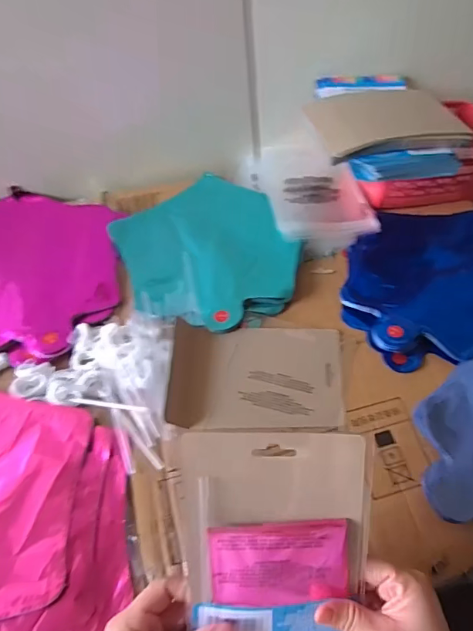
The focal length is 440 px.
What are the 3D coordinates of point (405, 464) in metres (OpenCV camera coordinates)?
(0.161, 0.143, 0.377)

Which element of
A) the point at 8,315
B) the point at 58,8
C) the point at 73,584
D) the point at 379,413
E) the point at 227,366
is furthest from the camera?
the point at 58,8

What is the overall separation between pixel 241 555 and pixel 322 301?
0.31m

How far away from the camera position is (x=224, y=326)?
0.48 m

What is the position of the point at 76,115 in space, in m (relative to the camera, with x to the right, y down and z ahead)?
(-0.187, -0.238, 0.631)

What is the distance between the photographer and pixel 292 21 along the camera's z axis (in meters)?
0.57

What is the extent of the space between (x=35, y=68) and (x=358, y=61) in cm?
39.2

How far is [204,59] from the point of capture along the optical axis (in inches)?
25.91

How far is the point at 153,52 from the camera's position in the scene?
24.73 inches

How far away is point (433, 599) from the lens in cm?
25.4

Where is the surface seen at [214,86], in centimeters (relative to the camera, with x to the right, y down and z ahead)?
(-1.9, -31.0, 67.7)

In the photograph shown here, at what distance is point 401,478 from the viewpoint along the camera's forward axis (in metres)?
0.37

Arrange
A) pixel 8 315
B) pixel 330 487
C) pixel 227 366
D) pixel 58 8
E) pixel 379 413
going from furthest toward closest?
1. pixel 58 8
2. pixel 8 315
3. pixel 227 366
4. pixel 379 413
5. pixel 330 487

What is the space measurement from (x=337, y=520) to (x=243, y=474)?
0.07 m

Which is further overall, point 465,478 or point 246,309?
point 246,309

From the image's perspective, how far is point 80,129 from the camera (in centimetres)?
64.1

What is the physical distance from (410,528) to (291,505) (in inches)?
6.22

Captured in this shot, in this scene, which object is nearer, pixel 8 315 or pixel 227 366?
pixel 227 366

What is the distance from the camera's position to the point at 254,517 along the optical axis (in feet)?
0.87

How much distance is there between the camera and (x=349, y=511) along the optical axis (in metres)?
0.26

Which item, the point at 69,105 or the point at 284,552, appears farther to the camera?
the point at 69,105

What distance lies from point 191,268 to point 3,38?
0.31m

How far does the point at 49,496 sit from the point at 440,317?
42.4 centimetres
